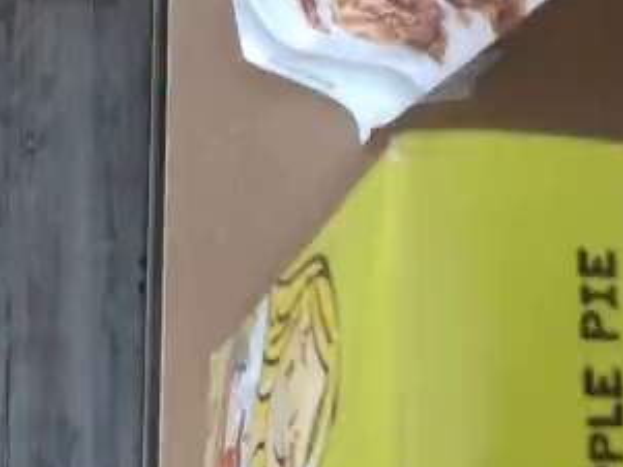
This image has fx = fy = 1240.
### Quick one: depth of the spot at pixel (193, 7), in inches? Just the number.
11.5

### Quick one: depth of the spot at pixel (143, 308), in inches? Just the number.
39.2

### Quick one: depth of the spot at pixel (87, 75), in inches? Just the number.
41.0

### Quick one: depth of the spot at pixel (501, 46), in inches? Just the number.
11.8

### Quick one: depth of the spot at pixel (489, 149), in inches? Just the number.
5.0

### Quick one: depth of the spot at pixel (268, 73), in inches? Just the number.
11.4

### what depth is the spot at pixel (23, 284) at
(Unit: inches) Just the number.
38.9

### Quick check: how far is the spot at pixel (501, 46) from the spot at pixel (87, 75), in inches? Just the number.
30.8

